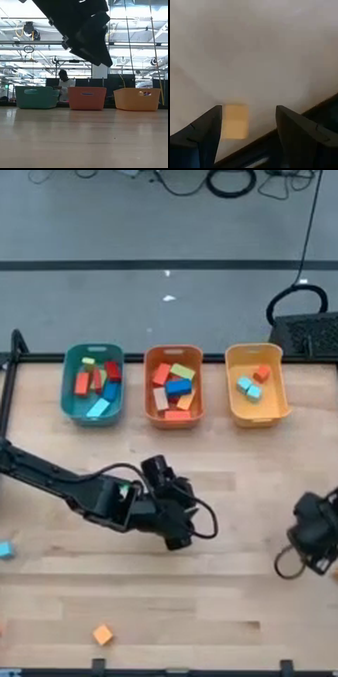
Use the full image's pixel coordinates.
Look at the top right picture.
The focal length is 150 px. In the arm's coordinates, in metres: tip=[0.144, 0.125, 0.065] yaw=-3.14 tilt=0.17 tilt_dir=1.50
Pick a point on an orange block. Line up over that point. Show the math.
Orange block: at (235, 121)
Spot straight below the gripper: (245, 68)
Gap right in the picture: about -0.010 m
Gap up in the picture: about -0.054 m
Picture right, in the arm's axes = (cos(yaw), sin(yaw)) = (cos(-3.14), sin(-3.14)) = (-1.000, -0.002)
Picture up, in the arm's axes = (-sin(yaw), cos(yaw)) = (0.002, -1.000)
Move = gap right * picture right + gap up * picture up = -0.010 * (-1.000, -0.002) + (-0.054) * (0.002, -1.000) = (0.010, 0.054) m
Goal = tip + move = (0.144, 0.125) + (0.010, 0.054) = (0.154, 0.179) m
Length of the move = sqrt(0.010^2 + 0.054^2) = 0.055 m
Lined up before moving (within 0.02 m)? 0.055 >= 0.02, so no
